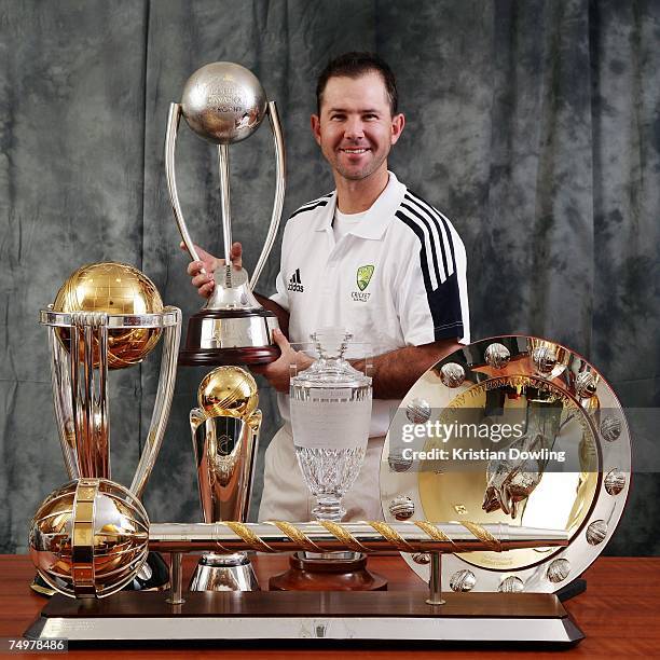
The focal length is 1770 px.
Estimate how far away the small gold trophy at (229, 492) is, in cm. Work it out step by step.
Endpoints: (228, 365), (228, 592)
Real size ≈ 39.1 cm
Size in pixels = 592 − 365 = 227 px
Distance = focal length × real size ÷ size in pixels = 1770 × 39.1 ÷ 227 = 304.9 cm
